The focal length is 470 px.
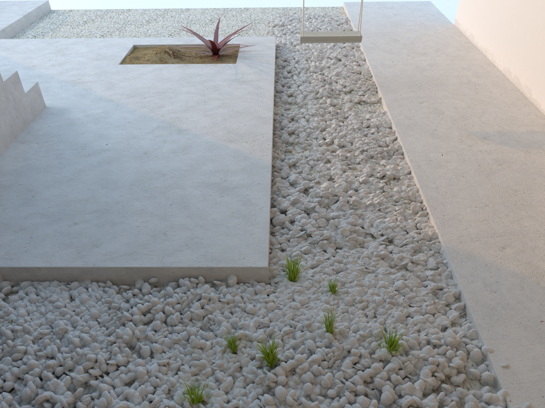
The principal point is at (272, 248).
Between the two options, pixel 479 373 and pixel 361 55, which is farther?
pixel 361 55

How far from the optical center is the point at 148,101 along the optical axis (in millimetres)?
3443

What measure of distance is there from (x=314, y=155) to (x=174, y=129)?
94 cm

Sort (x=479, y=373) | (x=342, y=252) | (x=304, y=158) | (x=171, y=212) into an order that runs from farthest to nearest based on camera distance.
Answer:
1. (x=304, y=158)
2. (x=171, y=212)
3. (x=342, y=252)
4. (x=479, y=373)

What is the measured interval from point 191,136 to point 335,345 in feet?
5.94

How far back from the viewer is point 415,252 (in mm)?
2279

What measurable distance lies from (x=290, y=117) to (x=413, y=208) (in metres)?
1.32

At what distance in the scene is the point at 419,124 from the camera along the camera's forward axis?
10.6 feet

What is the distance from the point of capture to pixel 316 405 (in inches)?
62.9

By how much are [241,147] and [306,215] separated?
0.72 meters

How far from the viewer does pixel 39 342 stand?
1.83m

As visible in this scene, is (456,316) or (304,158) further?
(304,158)

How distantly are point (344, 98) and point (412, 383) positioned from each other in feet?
8.60

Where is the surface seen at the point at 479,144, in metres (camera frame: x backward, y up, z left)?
(-3.00, 0.66, -1.32)

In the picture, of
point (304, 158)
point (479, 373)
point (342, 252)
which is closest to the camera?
point (479, 373)

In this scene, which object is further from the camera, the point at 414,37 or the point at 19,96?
the point at 414,37

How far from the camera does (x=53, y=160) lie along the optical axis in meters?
2.79

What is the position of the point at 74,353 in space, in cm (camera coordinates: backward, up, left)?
(-176, -39, 74)

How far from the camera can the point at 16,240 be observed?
221 centimetres

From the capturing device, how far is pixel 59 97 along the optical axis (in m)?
3.52

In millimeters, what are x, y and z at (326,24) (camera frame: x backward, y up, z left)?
(-5159, 2460, -593)

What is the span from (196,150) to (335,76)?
1.73 m

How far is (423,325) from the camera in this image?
188 centimetres
